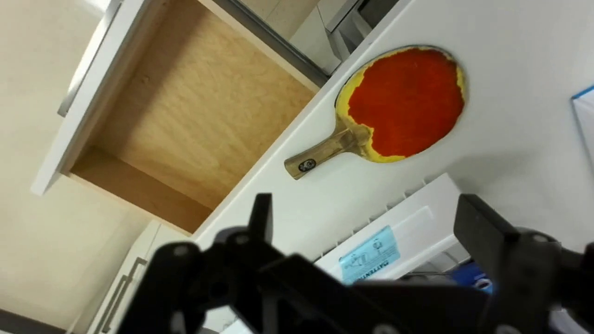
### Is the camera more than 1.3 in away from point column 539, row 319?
Yep.

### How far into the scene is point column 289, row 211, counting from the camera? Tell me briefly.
Close to 21.1 in.

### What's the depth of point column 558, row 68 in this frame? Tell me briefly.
Estimated at 17.1 in.

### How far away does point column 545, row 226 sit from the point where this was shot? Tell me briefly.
Somewhere near 24.3 in.

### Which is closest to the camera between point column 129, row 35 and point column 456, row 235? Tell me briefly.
Point column 456, row 235, I think.

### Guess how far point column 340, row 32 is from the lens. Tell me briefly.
Somewhere near 31.3 in.

